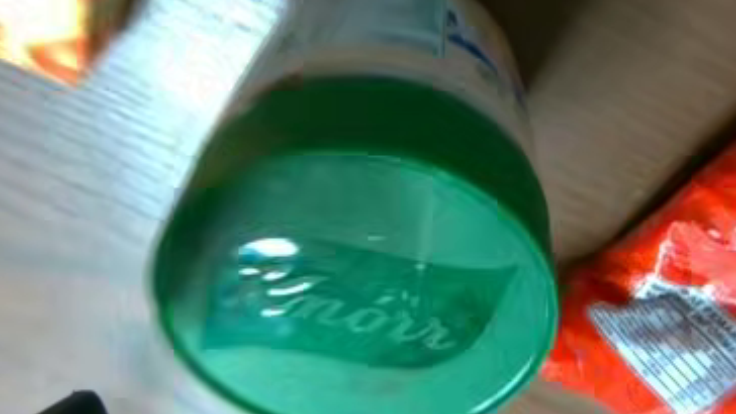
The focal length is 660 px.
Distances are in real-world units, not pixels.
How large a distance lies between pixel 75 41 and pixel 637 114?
0.456ft

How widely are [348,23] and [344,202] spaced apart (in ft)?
0.153

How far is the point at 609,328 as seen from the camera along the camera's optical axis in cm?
18.2

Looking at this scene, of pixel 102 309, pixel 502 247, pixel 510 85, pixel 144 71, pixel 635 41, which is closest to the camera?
pixel 502 247

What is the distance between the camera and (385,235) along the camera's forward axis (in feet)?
0.327

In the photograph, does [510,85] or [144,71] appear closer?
[510,85]

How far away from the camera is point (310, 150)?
0.094 meters

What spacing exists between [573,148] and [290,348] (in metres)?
0.106

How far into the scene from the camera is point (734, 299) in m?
0.172

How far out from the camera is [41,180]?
206 mm

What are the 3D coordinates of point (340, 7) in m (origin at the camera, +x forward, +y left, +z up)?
(0.136, 0.005, 0.042)

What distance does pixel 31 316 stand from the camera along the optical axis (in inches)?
9.57

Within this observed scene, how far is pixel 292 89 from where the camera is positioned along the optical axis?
0.359 ft

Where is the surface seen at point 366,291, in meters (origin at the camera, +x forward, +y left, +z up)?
(0.105, 0.000, -0.013)

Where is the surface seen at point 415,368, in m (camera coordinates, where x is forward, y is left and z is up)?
(0.112, -0.008, -0.028)

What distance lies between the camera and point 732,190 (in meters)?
0.156

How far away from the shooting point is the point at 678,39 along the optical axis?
15.7cm

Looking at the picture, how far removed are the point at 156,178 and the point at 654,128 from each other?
144 millimetres

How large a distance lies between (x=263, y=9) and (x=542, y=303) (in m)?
0.104

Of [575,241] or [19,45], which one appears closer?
[19,45]

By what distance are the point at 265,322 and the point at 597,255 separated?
128 mm

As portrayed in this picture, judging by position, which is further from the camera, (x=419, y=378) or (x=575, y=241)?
(x=575, y=241)

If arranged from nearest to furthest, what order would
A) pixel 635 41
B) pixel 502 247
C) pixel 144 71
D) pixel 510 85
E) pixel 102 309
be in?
pixel 502 247 → pixel 510 85 → pixel 635 41 → pixel 144 71 → pixel 102 309
